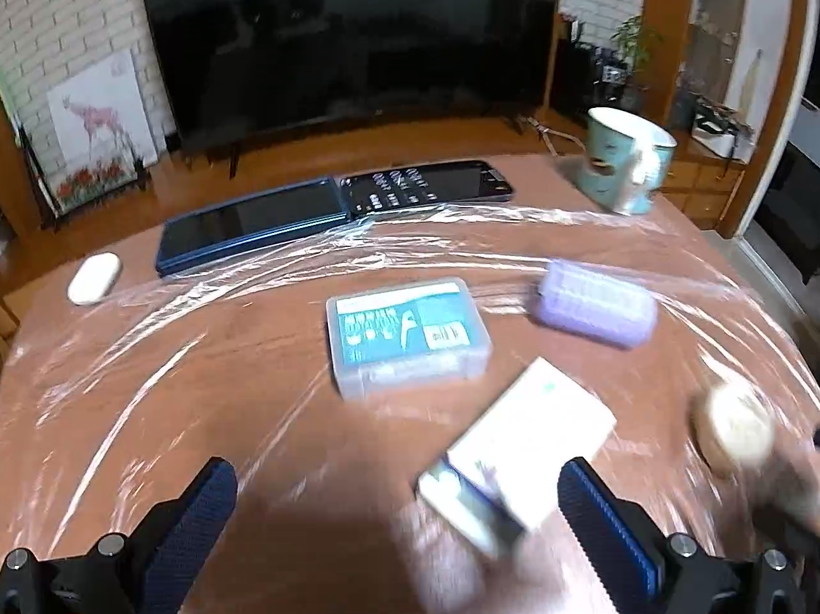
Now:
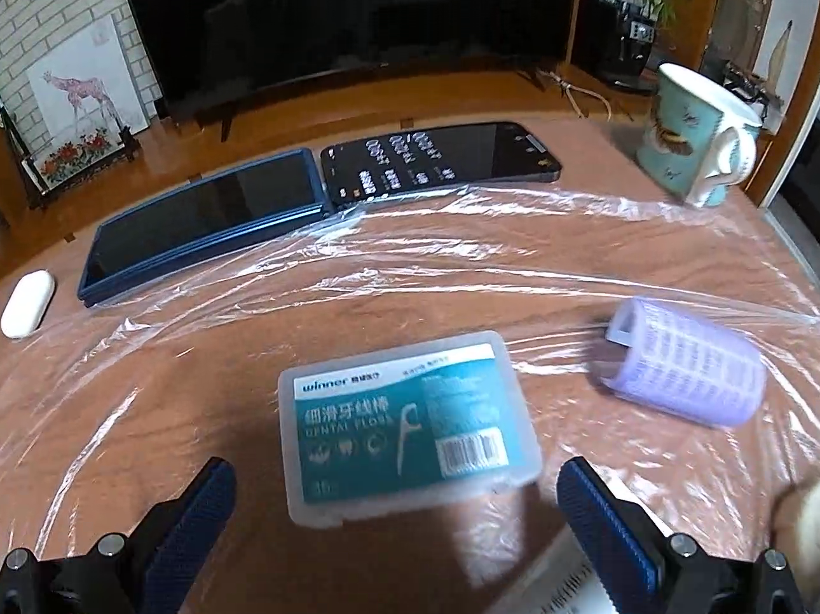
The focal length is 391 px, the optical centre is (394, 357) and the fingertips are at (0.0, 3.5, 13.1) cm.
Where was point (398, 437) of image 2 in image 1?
[402, 329]
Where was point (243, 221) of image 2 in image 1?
[287, 222]
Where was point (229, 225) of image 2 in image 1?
[277, 224]
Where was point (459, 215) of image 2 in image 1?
[439, 223]
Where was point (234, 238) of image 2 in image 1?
[281, 233]
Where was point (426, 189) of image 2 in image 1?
[417, 206]
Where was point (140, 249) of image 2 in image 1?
[208, 236]
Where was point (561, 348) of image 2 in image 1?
[510, 298]
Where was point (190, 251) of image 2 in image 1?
[248, 240]
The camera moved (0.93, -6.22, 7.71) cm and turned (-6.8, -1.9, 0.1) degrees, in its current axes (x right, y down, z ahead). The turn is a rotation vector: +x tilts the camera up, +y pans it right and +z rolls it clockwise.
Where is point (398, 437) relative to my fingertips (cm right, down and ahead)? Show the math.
In image 1: (402, 329)
Lens distortion: small
With the camera's turn undone = (402, 329) rotated by (6.8, 1.9, -0.1) degrees = (415, 282)
Disparity in y = 282 - 437 = -155 px
Pixels from centre = 282 - 357 = -75 px
Depth = (focal length × move down - pixels from centre × move ahead) / disparity = (391 × (-6.22) - (-75) × 7.71) / (-155) = (-2432.02 - (-578.25)) / (-155) = -1853.77 / (-155) = 12.0 cm
Right of the camera = (x - centre x) × depth / focal length = (398 - 394) × 12.0 / 391 = 0.1 cm
Down from the camera = (y - centre y) × depth / focal length = (437 - 357) × 12.0 / 391 = 2.5 cm
Offset = (right, down, depth) - fingertips = (0.1, 2.5, 12.0) - (0.0, 3.5, 13.1) = (0.1, -1.0, -1.1) cm
Between the fingers? maybe
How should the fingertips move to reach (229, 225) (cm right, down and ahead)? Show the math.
In image 1: (277, 224)
Lens distortion: too large to triangulate
Estimated depth ≈ 18.7 cm
Right of the camera ≈ -8.8 cm
Down from the camera ≈ -7.0 cm
Offset = (right, down, depth) - fingertips = (-8.8, -7.0, 18.7) - (0.0, 3.5, 13.1) = (-8.8, -10.5, 5.6) cm
Between the fingers? no
